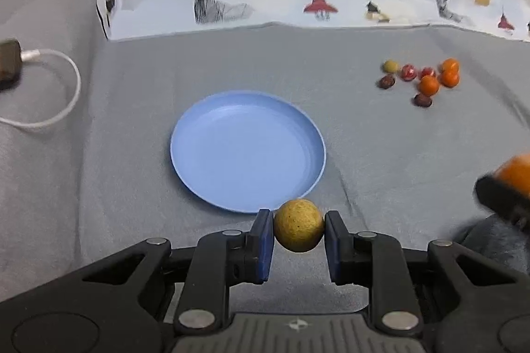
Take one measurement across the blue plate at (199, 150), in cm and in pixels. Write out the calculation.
Actual size ≈ 20.0 cm
Edges: (172, 166), (321, 135)
Size in pixels = √((321 − 172)² + (166 − 135)²) = 152 px
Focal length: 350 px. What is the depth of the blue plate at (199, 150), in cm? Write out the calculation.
Distance from the camera = focal length × actual size / size in pixels = 350 × 20.0 / 152 = 46.1 cm
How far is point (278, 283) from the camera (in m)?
0.35
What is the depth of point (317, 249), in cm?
38.3
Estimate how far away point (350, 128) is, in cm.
52.0
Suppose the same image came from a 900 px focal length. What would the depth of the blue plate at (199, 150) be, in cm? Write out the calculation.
Distance from the camera = focal length × actual size / size in pixels = 900 × 20.0 / 152 = 118.4 cm
